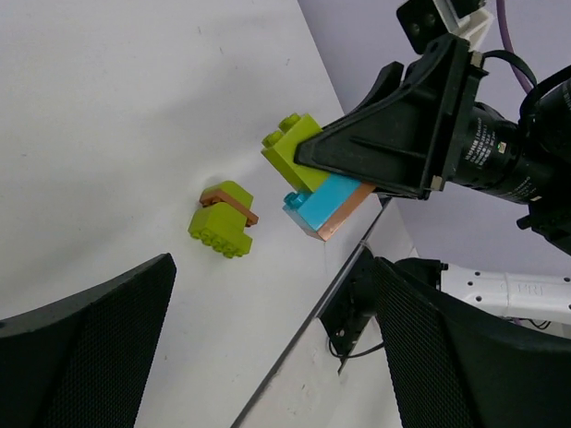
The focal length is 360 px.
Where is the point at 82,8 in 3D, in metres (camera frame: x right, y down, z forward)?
(-0.191, -0.194, 0.339)

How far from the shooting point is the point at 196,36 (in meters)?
0.447

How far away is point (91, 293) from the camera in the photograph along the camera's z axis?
100 mm

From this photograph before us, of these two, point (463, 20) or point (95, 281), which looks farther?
point (95, 281)

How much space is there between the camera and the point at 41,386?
7.0 cm

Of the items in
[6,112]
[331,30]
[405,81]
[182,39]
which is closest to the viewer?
[405,81]

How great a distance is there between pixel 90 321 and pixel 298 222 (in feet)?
0.533

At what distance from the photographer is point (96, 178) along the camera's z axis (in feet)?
1.045

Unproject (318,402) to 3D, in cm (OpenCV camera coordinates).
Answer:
(4.5, 25.6, 48.3)

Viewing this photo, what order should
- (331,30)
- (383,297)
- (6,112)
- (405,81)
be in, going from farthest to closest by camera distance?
(331,30)
(6,112)
(405,81)
(383,297)

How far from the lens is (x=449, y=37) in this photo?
21.5 cm

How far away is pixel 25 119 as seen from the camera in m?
0.285

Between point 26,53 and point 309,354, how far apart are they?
1.470ft

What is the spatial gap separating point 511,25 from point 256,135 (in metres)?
0.428

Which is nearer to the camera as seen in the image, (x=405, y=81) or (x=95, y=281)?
(x=405, y=81)

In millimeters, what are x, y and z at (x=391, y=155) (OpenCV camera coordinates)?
(66, -37, 226)

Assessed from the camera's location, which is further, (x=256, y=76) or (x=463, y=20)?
(x=256, y=76)

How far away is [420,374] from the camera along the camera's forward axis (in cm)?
9.5

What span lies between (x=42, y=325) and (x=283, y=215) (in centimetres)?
43.5

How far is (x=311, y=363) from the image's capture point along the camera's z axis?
1.592 feet

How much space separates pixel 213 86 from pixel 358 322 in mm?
413

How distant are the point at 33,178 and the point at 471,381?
321 mm

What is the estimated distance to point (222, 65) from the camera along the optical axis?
0.472 metres
